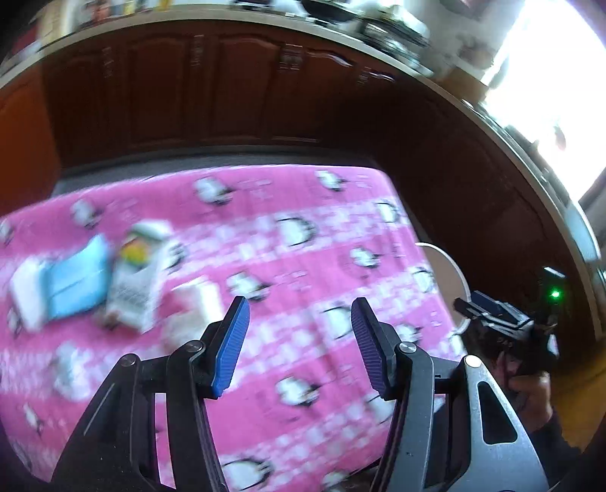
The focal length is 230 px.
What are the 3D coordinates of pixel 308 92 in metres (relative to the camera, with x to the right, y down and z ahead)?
(0.043, -0.801, 1.015)

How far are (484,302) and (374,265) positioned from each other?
20.3 cm

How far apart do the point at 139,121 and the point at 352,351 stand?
121.2cm

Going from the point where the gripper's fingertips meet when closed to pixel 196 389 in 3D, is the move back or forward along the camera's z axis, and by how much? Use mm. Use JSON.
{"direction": "back", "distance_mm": 71}

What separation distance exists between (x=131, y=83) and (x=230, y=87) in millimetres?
469

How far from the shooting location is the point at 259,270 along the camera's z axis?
0.998 feet

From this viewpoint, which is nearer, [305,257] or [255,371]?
[255,371]

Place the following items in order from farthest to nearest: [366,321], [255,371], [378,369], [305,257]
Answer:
[305,257] → [255,371] → [366,321] → [378,369]

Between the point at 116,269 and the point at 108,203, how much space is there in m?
0.11

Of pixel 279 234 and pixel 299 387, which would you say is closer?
pixel 299 387

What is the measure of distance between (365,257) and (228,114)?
3.339ft

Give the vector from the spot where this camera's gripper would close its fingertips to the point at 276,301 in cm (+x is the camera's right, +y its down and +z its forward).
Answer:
(-2.9, 3.4, 15.8)

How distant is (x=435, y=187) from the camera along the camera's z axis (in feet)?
3.82

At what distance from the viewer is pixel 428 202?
1.23 m

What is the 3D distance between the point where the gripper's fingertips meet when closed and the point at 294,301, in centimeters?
16.8

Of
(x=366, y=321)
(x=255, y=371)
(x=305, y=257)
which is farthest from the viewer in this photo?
(x=305, y=257)

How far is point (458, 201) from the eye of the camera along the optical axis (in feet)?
3.39

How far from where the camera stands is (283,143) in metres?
1.28

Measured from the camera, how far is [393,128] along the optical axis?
132.2 cm

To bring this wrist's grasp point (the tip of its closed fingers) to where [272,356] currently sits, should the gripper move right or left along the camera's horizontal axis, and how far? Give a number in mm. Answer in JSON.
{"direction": "left", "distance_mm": 32}

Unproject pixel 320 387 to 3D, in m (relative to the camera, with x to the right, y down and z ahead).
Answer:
(0.025, 0.166, 0.241)

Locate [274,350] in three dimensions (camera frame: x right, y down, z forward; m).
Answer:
(-0.030, 0.119, 0.252)

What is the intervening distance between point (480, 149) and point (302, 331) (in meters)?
1.22

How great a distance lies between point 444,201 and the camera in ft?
3.69

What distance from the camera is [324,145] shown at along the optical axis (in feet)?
4.61

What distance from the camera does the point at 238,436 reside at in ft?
0.59

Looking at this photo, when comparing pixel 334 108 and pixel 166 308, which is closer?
pixel 166 308
